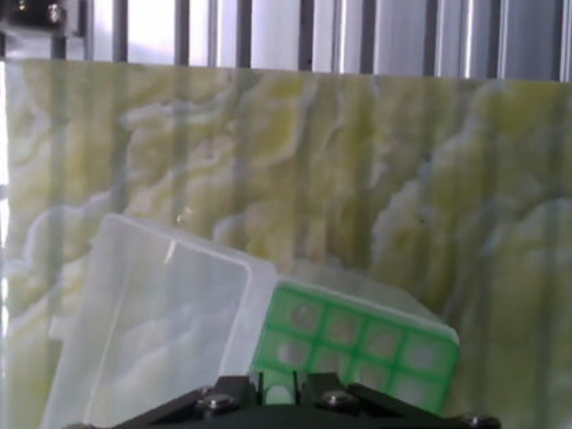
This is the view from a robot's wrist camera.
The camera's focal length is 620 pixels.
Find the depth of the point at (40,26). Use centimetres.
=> 38.4 cm
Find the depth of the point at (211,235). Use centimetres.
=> 40.2 cm
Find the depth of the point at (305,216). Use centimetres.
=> 39.9 cm
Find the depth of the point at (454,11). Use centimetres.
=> 39.2 cm
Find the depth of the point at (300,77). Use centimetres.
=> 39.5 cm
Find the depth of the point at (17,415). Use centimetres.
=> 41.3 cm
